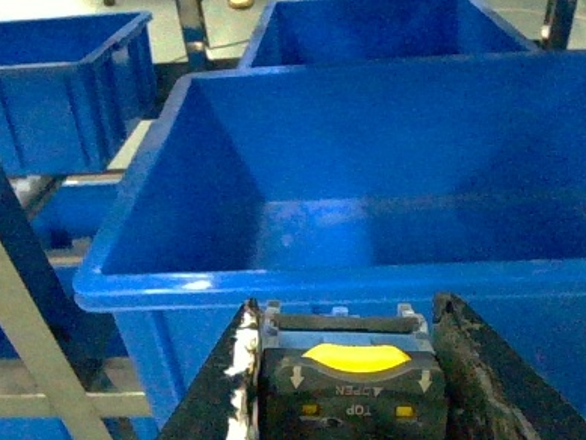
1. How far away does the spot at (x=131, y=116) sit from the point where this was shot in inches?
40.4 in
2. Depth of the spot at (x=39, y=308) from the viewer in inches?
18.4 in
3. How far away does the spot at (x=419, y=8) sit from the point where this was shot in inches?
42.4 in
